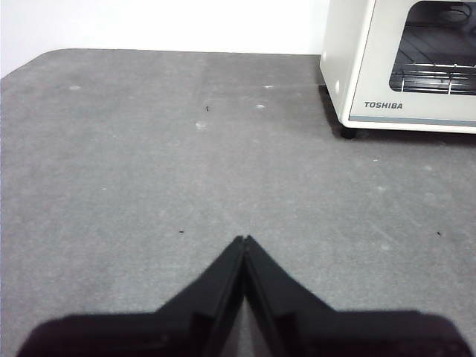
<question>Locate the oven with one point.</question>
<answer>401,63</answer>
